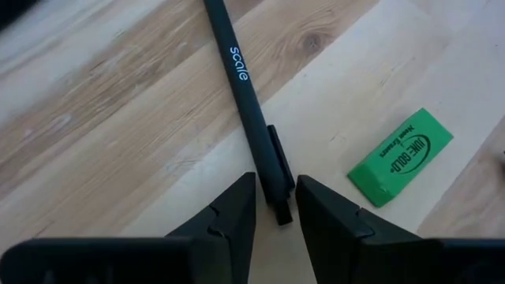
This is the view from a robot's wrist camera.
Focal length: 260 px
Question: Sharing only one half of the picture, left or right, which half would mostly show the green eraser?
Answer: Right

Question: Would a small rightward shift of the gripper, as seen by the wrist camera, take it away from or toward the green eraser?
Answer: Toward

